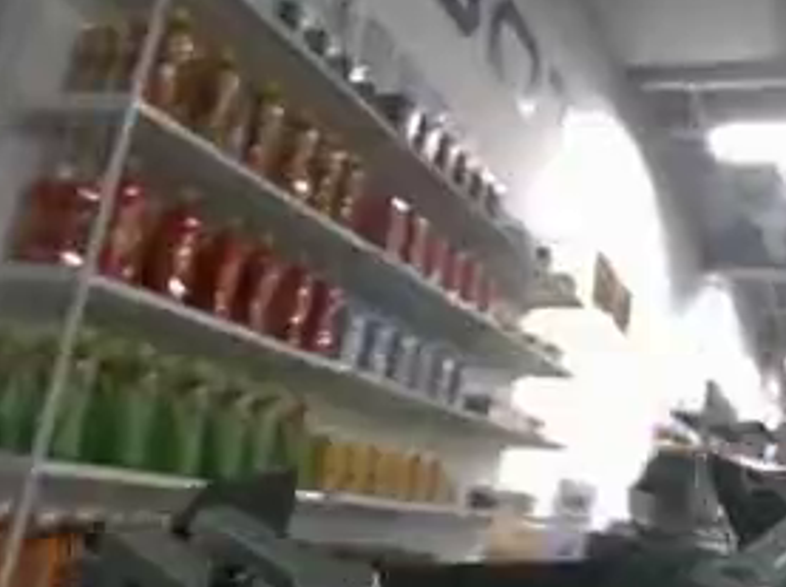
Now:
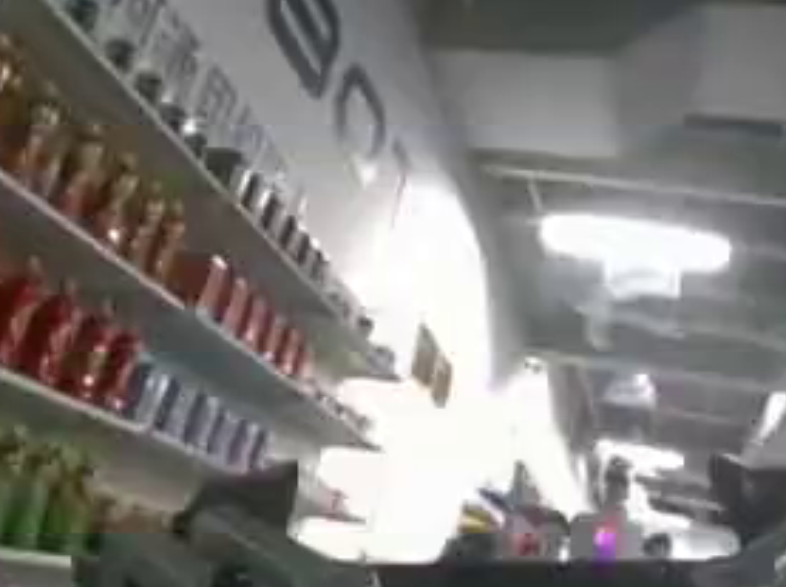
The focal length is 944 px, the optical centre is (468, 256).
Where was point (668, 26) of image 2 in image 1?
out of view
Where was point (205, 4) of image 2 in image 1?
out of view
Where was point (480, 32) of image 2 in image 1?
out of view
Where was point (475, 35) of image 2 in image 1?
out of view
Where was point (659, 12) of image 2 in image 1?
out of view
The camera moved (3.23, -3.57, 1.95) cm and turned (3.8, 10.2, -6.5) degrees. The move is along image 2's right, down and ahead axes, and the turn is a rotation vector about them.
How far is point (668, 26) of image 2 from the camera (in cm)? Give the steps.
Same point in image 1: out of view, so can't triangulate
Estimated depth ≈ 483.5 cm
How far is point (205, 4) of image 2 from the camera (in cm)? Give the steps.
Same point in image 1: out of view, so can't triangulate
Estimated depth ≈ 301.5 cm
